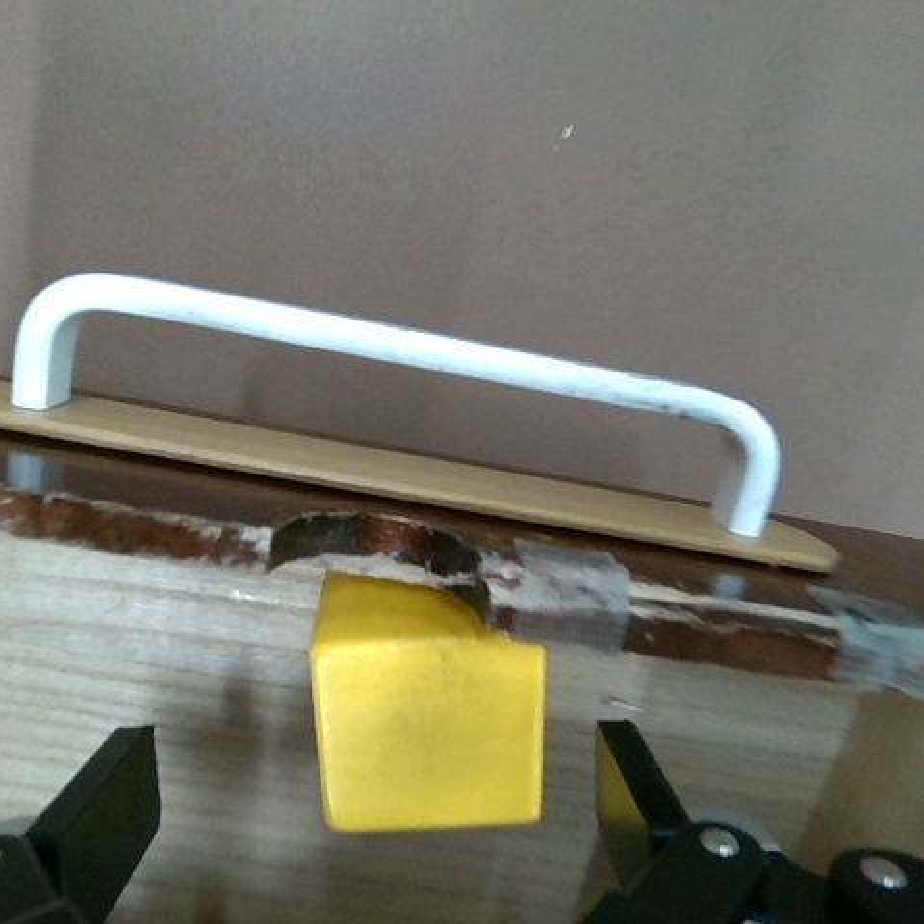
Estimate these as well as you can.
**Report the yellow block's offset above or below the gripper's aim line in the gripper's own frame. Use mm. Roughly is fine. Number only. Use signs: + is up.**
15

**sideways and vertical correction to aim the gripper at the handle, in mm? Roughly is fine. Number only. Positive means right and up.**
[-66, 88]

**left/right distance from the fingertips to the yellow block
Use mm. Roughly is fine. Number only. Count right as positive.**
10

